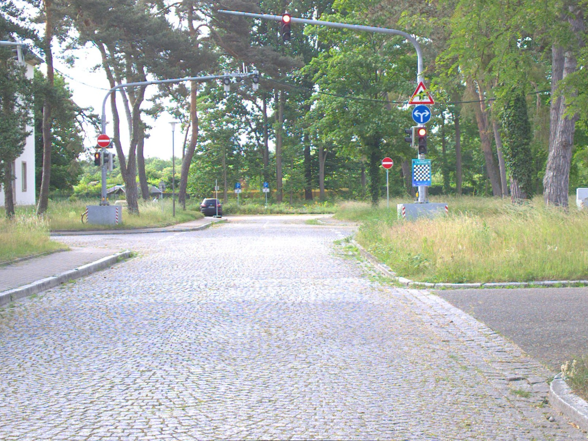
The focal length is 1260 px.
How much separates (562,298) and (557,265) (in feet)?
11.3

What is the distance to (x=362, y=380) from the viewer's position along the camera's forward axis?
402 inches

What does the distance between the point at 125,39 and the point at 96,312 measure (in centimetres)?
4257

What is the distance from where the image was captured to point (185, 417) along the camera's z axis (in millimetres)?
8455

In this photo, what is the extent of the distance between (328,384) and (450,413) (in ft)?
5.22

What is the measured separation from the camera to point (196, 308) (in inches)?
644

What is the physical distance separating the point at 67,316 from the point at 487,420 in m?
8.42

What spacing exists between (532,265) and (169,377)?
12.0 metres

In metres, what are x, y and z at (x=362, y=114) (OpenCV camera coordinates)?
(3.65, -5.59, 66.81)

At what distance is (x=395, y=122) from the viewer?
6728cm

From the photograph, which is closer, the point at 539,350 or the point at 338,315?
the point at 539,350

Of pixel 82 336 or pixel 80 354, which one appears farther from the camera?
pixel 82 336

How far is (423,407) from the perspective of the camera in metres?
8.99

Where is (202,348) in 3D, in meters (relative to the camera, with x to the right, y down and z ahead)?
(-0.88, 1.22, 12.07)

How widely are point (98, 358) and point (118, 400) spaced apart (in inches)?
97.2

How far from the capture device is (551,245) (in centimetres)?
2204

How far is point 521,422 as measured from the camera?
28.6ft

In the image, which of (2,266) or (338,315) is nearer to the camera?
(338,315)

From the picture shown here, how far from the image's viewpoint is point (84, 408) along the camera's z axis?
9029 mm

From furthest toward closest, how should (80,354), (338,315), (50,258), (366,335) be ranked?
(50,258)
(338,315)
(366,335)
(80,354)

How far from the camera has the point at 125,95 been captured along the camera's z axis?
6372 centimetres

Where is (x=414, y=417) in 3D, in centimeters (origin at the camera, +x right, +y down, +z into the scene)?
(82, 134, 864)

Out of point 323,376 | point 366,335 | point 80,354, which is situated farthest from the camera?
point 366,335
